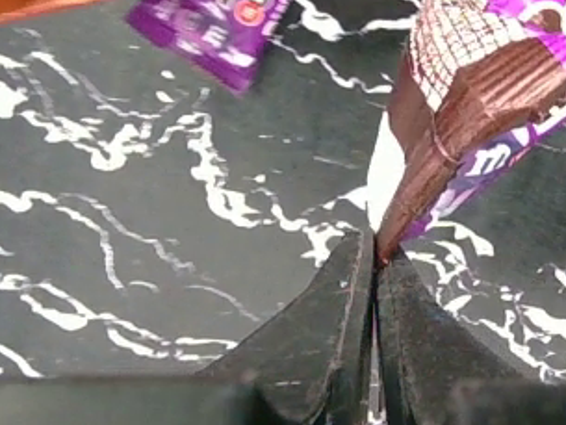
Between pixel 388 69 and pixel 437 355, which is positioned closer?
pixel 437 355

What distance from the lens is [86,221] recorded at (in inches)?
16.43

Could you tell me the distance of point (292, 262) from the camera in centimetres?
38.8

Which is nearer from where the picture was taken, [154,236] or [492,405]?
[492,405]

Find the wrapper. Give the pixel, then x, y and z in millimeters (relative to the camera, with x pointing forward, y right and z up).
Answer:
(520,51), at (114, 39, 26)

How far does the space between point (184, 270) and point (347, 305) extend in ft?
1.013

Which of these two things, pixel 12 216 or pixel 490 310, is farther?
pixel 12 216

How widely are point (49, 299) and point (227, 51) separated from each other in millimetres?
189

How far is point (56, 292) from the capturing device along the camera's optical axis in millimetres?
435

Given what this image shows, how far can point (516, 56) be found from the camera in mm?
114

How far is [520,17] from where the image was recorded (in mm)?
115

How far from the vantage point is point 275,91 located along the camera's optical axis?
0.365 m

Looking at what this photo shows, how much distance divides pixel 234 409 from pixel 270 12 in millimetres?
312

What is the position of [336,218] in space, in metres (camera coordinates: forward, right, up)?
(0.373, 0.028, -0.003)

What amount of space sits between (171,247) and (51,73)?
0.112m

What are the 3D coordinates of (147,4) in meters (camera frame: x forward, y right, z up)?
(0.340, -0.062, 0.096)

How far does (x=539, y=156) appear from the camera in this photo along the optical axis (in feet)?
1.097

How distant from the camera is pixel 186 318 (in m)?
0.415
